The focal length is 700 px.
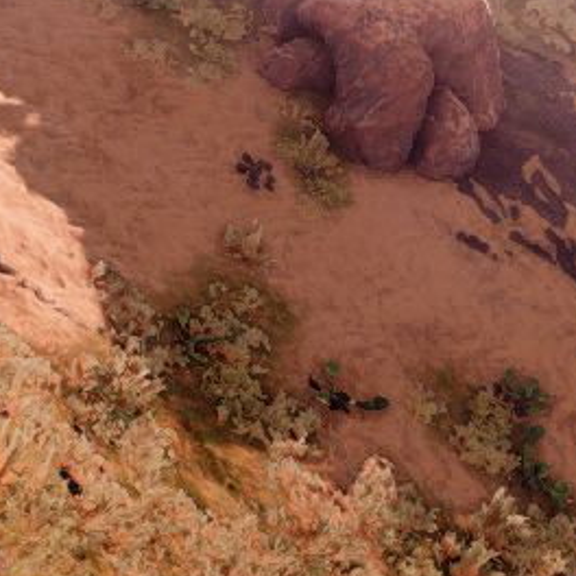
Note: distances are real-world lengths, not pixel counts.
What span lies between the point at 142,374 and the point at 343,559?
6.35 ft

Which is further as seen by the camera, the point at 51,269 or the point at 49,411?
the point at 51,269

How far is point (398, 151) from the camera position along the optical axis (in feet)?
35.3

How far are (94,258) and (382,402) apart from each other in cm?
293

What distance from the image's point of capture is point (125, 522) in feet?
12.9

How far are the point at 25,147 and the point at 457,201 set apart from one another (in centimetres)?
650

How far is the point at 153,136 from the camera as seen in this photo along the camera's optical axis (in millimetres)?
9026

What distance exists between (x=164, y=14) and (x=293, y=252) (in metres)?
5.48

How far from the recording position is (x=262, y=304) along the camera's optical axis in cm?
749

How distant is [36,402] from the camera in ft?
13.3

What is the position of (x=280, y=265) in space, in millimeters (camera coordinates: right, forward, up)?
(-65, 8236, 309)

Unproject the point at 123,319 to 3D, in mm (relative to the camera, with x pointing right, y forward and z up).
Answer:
(-1326, 5860, -224)

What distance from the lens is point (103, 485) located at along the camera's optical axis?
12.9ft

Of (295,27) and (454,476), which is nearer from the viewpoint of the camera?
(454,476)

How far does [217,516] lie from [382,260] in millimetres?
5330

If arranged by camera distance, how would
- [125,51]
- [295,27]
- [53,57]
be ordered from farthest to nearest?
[295,27] → [125,51] → [53,57]

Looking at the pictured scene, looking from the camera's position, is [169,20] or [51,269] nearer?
[51,269]

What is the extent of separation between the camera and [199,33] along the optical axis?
11.4 m

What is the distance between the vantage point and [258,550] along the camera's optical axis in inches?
182

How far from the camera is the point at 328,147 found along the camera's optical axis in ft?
35.0

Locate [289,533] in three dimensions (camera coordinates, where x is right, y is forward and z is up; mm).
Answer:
(28, 5058, -1671)

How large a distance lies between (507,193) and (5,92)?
25.3ft

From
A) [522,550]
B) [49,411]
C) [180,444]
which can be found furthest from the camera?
[522,550]
